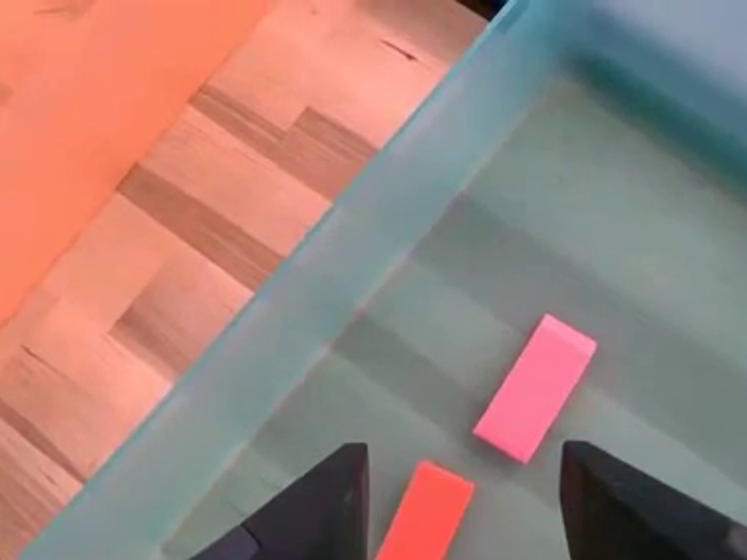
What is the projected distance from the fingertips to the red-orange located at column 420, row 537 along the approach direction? The forward offset of the red-orange located at column 420, row 537 from the gripper's fingertips along the gripper's axis is 8.1 cm.
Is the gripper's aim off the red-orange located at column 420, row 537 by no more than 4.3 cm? Nope
